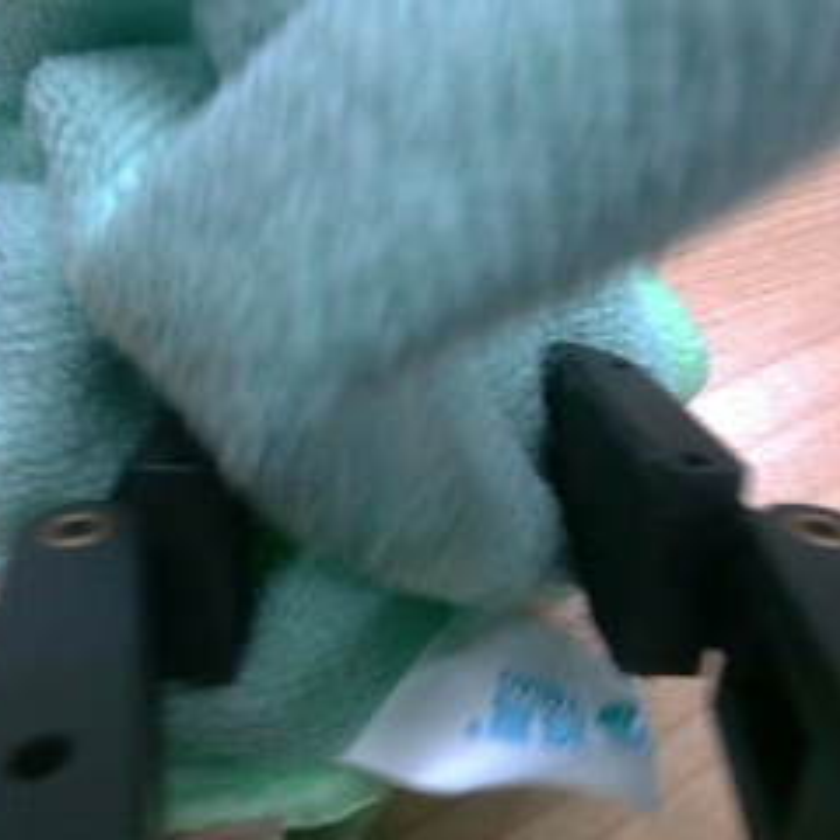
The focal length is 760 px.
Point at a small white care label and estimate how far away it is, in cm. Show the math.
Position in the image: (509, 712)
Opposite edges: (387, 697), (642, 714)
Span in the image = sqrt((642 - 387)**2 + (714 - 697)**2) = 256 px
Actual span ~ 3.0 cm
Distance from the camera = focal length * actual span / span in the image = 760 * 3.0 / 256 = 8.9 cm
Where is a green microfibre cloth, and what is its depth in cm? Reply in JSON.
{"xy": [271, 215], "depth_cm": 5.4}
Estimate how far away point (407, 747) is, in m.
0.081
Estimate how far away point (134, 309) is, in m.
0.066
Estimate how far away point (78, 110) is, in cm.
7.0
